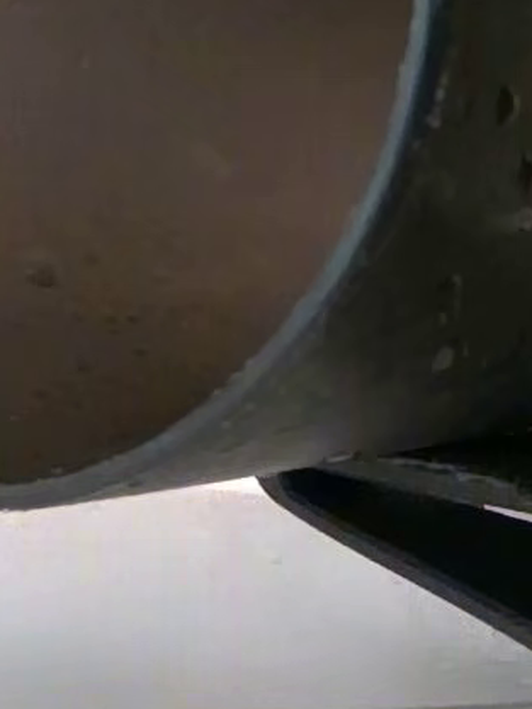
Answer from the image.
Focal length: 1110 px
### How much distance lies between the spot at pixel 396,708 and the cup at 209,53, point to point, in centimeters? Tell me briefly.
approx 8.0cm

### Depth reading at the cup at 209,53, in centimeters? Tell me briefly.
13.8cm from the camera.

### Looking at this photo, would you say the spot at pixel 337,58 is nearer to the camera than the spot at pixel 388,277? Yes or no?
No.

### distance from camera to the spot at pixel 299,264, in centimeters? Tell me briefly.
Estimated at 14.8cm.

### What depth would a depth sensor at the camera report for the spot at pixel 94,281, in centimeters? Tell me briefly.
12.7cm from the camera.

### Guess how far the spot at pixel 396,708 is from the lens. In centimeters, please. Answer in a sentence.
Its depth is about 12.3cm.

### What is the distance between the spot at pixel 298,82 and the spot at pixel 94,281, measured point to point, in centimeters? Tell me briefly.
Roughly 4.1cm.

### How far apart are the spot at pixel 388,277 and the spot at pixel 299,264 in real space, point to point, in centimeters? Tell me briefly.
~8.1cm

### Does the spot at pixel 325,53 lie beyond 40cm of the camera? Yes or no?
No.

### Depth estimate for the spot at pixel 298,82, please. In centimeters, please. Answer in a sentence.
I'd estimate 14.6cm.

